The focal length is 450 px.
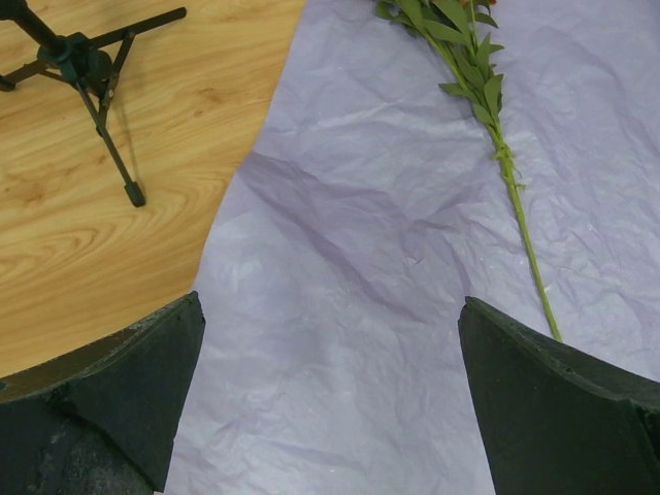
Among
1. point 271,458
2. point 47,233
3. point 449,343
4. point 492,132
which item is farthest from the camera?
point 47,233

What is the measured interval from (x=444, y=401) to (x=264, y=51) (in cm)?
33.8

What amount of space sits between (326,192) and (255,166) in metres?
0.06

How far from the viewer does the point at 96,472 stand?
8.1cm

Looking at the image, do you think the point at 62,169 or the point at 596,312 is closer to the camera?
the point at 596,312

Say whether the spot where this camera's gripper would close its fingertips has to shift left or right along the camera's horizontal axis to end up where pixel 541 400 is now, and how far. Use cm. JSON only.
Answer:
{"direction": "right", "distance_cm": 4.3}

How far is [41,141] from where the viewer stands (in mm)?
410

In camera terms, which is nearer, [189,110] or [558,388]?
[558,388]

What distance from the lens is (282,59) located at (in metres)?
0.41

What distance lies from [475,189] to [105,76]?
0.31 meters

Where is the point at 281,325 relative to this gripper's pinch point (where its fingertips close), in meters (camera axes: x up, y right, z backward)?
(-0.035, -0.034, -0.161)

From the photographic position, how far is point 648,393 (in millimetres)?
72

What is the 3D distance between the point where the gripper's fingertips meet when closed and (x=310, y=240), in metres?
0.18

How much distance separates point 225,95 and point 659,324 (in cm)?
40.6

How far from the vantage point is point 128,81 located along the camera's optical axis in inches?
16.33

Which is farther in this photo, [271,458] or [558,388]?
[271,458]

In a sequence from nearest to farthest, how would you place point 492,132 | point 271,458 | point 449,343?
point 271,458, point 449,343, point 492,132

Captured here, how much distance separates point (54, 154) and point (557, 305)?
0.45 meters

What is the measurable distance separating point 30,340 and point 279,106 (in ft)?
0.96

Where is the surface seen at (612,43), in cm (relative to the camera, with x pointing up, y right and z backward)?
(17.5, 24.2, -37.8)

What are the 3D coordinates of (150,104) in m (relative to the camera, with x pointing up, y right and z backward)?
(0.131, -0.165, -0.409)

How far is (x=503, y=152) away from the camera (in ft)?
1.19

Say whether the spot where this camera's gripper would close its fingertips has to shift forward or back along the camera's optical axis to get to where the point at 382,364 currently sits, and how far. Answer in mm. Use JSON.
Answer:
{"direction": "forward", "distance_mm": 163}

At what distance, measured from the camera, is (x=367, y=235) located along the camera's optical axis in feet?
1.15

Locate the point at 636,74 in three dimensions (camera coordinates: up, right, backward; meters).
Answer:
(0.145, 0.258, -0.369)

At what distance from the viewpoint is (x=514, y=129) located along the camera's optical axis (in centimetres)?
37.2

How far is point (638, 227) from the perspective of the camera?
348mm
